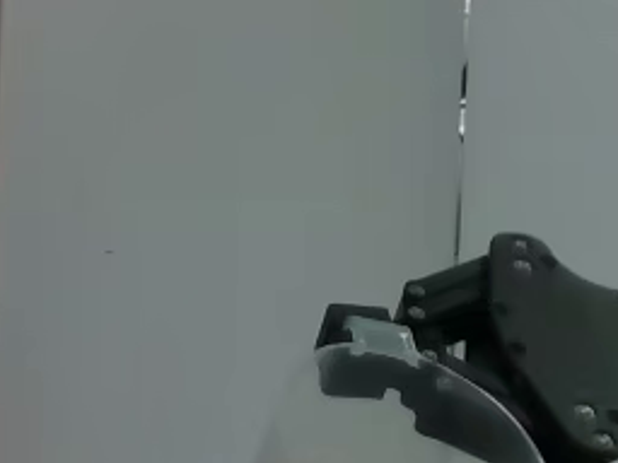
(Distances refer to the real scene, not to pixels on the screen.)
est. distance pixel (305, 273) to pixel (220, 309): 84 mm
measured depth of pixel (305, 273): 877 mm
pixel (474, 109) camera depth: 1045 mm
estimated depth of pixel (220, 309): 809 mm
farther of pixel (153, 20) and pixel (360, 283): pixel (360, 283)
